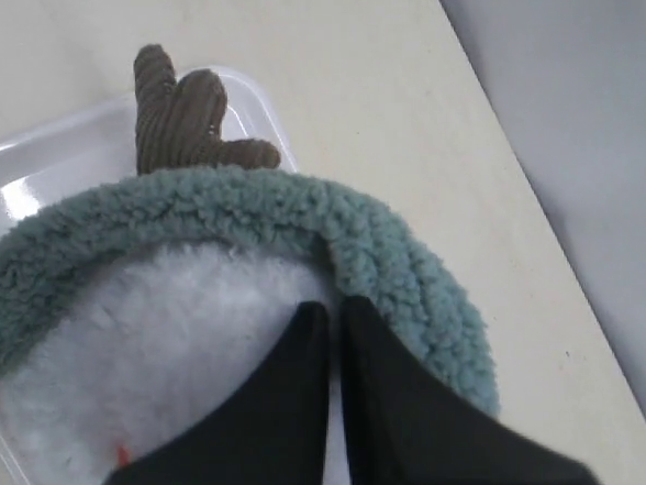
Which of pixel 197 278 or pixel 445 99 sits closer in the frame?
pixel 197 278

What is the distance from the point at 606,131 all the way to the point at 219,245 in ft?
1.059

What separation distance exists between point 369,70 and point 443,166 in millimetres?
85

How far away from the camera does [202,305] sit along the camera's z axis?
115mm

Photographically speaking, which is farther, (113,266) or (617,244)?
(617,244)

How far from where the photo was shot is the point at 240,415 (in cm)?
7.3

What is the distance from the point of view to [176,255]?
0.116 metres

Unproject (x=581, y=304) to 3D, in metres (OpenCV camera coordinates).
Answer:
(0.203, 0.048, 0.437)

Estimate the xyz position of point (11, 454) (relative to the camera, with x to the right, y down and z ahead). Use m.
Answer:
(-0.145, 0.098, 0.257)

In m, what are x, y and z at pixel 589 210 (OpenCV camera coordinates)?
(0.193, -0.024, 0.400)

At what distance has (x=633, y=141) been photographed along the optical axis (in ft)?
1.125

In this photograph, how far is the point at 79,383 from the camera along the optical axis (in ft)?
0.411

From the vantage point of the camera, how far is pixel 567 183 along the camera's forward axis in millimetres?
400

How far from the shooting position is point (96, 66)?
0.281 m

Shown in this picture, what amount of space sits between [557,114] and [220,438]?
1.213 ft

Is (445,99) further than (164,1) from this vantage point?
Yes

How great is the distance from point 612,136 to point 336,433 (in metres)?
0.312

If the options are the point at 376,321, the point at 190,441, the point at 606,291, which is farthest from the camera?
the point at 606,291

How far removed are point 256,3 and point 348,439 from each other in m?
0.286

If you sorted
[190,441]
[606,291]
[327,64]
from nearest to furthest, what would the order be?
[190,441]
[327,64]
[606,291]

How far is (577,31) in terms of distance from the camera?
1.083 ft

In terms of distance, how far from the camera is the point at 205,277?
11.5 cm

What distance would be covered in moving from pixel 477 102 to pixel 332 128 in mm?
126
